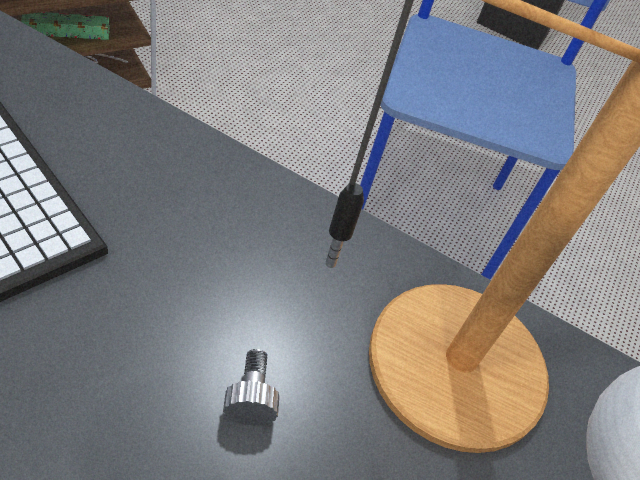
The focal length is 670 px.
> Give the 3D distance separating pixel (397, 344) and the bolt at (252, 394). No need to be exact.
Approximately 13cm
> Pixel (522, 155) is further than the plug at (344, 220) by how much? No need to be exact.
Approximately 110cm
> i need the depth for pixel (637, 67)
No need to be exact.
Approximately 32cm
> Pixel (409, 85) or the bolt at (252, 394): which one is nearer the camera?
The bolt at (252, 394)
